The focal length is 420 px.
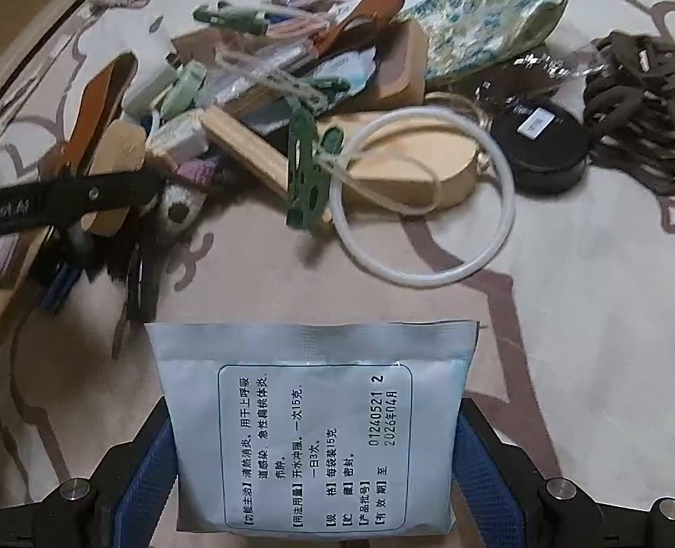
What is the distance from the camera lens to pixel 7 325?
0.788 feet

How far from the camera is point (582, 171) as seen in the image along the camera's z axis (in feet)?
0.560

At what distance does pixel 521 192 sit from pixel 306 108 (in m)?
0.113

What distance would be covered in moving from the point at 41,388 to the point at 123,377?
2.99 inches

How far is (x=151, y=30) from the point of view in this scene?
0.374 meters

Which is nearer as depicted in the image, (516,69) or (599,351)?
(599,351)

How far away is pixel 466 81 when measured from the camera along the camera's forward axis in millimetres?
197

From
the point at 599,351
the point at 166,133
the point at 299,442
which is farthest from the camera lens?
the point at 166,133

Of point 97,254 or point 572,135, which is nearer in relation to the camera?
point 572,135

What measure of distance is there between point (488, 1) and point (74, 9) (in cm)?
77.7

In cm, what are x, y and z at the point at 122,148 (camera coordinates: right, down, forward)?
(-11.7, -7.1, 20.5)

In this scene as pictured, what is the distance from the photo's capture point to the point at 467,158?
176 millimetres

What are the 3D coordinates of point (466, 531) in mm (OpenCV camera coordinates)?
(48, 92, 127)

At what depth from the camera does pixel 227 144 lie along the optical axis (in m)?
0.212

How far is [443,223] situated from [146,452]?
0.151 meters

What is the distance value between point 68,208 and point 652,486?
0.250 metres

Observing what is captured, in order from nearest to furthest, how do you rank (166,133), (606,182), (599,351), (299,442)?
(299,442) → (599,351) → (606,182) → (166,133)

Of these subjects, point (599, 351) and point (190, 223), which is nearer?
point (599, 351)

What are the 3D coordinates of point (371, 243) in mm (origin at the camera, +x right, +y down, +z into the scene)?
(15, -14, 190)

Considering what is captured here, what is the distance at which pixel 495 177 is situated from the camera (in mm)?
189

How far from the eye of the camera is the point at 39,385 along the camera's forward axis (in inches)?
8.54

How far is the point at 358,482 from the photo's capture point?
0.327 feet

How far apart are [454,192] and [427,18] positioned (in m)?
0.130
